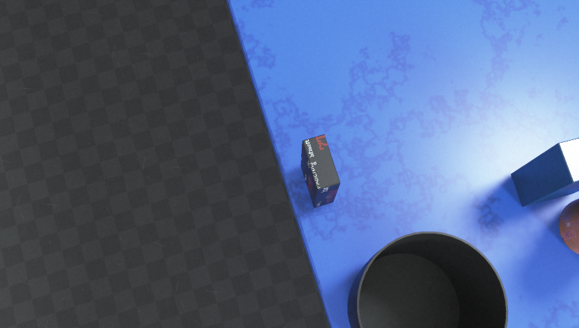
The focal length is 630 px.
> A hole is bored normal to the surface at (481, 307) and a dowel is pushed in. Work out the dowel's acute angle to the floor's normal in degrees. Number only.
88
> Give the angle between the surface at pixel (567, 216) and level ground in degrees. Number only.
90
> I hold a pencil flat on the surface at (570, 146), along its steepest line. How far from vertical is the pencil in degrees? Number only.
90
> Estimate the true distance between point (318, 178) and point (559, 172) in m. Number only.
0.186
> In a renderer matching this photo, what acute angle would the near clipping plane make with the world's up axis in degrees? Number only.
76
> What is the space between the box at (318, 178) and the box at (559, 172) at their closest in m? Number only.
0.165
